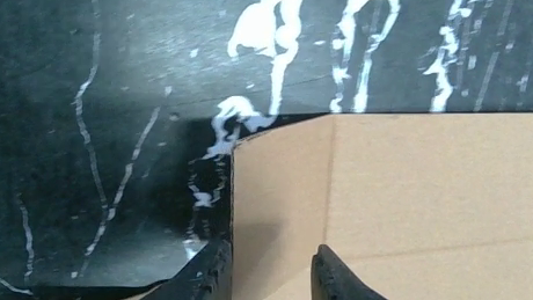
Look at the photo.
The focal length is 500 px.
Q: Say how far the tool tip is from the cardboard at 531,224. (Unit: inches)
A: I'd put it at 5.8 inches.
